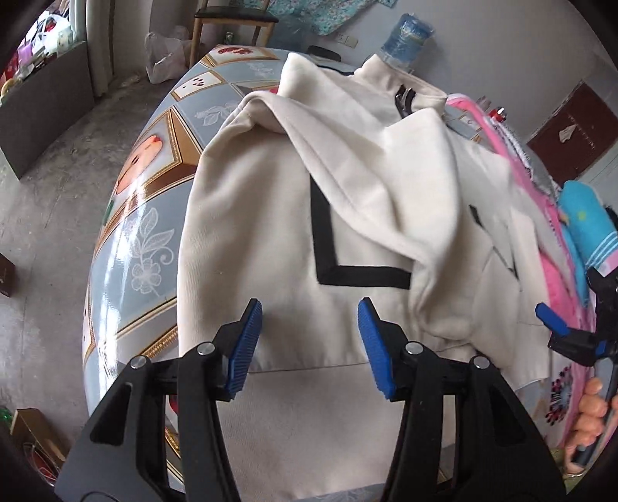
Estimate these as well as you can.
(1) How far is the cream jacket at (347, 216) to the sleeve at (347, 154) in cm? Tell me briefly.
Solution: 5.2 centimetres or so.
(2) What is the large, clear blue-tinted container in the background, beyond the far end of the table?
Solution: A water bottle
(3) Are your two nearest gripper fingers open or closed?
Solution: Open
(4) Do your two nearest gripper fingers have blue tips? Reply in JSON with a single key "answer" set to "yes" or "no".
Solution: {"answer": "yes"}
